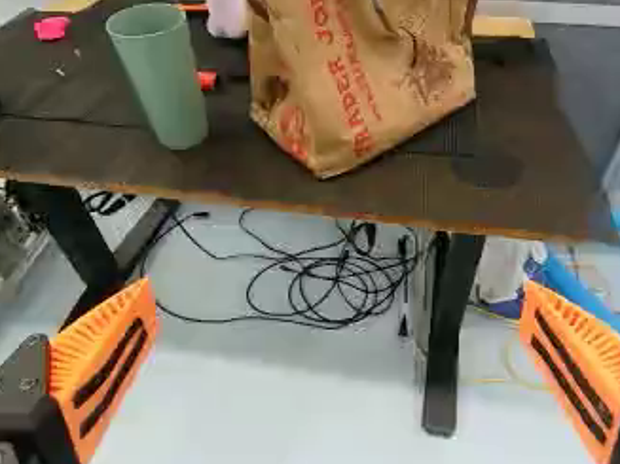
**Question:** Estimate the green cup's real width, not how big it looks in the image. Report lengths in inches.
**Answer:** 3.0 in

